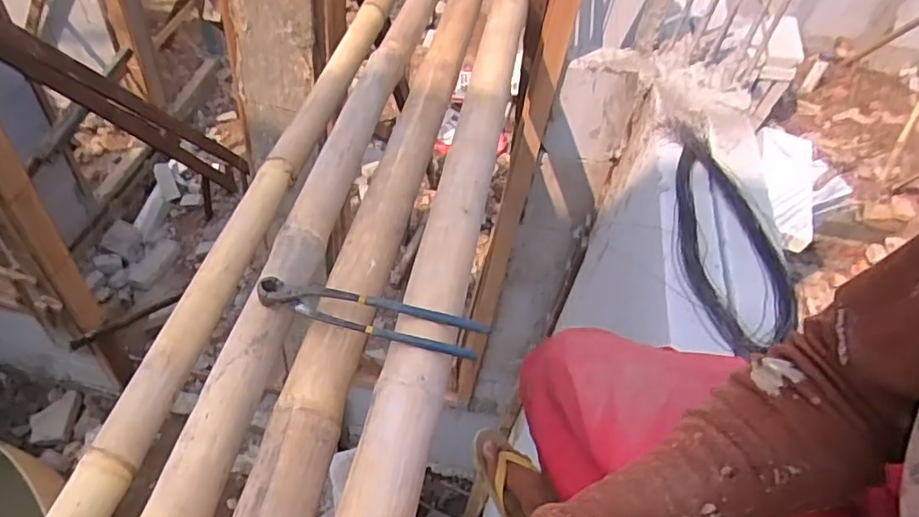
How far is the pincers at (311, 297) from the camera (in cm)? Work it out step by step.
Opposite edges: (261, 279), (484, 334)
Physical span ~ 21.7 cm
Span in pixels = sqrt((484 - 261)**2 + (334 - 279)**2) = 230 px
Focal length ~ 600 px
Distance from the camera = focal length * physical span / span in pixels = 600 * 21.7 / 230 = 56.6 cm
